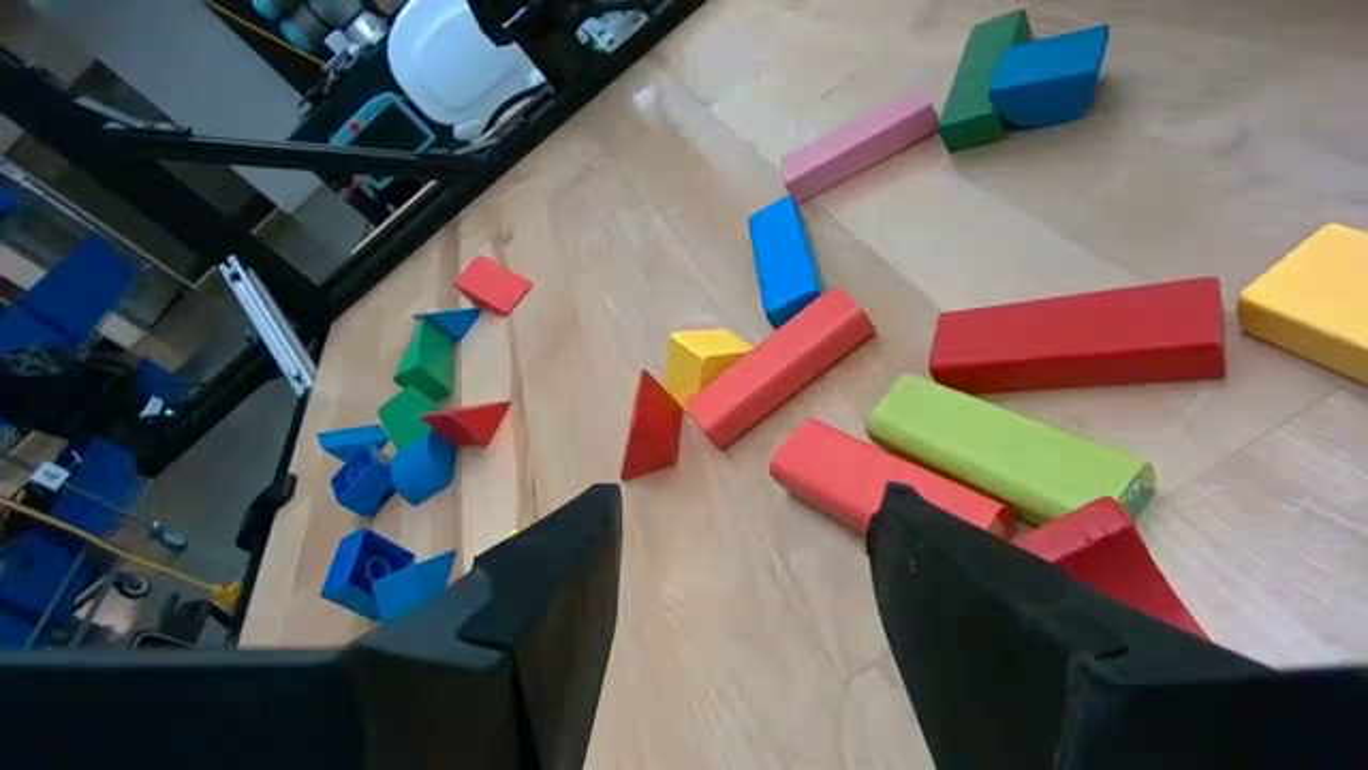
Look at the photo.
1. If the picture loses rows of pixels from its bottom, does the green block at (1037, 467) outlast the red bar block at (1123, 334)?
no
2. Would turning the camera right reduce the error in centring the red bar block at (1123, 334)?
yes
